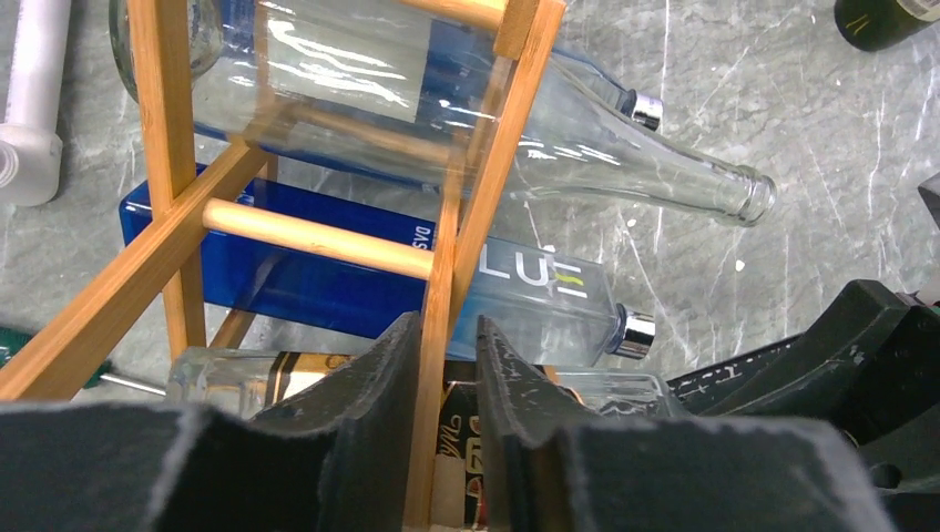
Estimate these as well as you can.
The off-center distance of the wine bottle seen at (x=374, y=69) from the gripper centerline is 3 centimeters left.
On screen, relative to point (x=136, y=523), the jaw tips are higher.
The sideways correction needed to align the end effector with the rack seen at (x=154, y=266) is 11 centimeters left.
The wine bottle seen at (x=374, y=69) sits 19 centimeters from the camera.
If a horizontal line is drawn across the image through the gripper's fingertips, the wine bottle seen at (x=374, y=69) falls above it.
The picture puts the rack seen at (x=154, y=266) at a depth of 17 centimeters.
